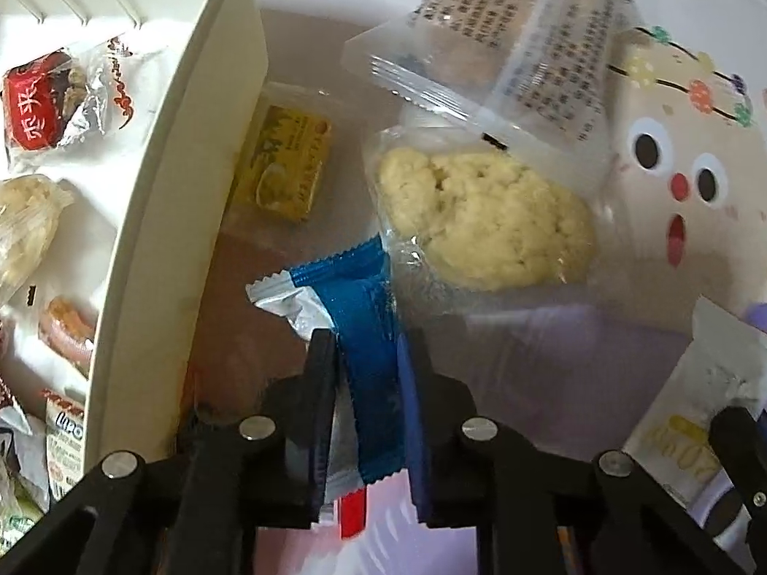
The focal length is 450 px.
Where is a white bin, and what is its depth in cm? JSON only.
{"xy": [187, 145], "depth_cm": 11.8}
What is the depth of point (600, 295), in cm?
18.0
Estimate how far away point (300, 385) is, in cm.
9.6
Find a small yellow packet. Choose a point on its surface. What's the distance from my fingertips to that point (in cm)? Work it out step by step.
Where the fingertips would meet: at (359, 348), depth ≈ 13.1 cm
Small yellow packet: at (286, 167), depth ≈ 16.9 cm
Ahead = object depth - fingertip depth = 16.9 - 13.1 = 3.8 cm
Right of the fingertips ≈ -2.8 cm
Down from the fingertips ≈ -5.9 cm
Straight-line distance = √(ahead² + right² + down²) = √(3.8² + (-2.8)² + (-5.9)²) = 7.6 cm
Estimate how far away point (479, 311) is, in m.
0.179
